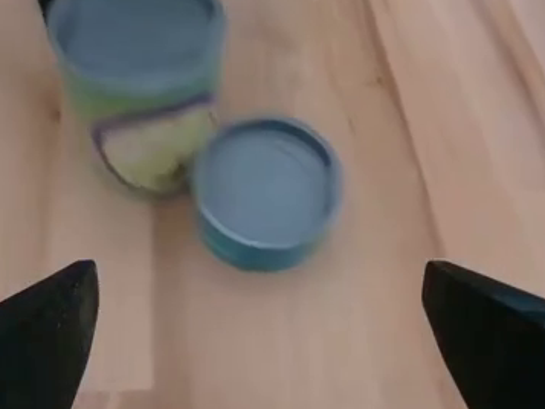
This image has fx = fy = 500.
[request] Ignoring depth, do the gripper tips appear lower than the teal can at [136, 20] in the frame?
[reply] yes
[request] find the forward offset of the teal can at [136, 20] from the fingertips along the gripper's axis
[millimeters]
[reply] roughly 108 millimeters
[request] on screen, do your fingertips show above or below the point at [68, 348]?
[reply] above
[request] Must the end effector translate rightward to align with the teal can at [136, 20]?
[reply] no
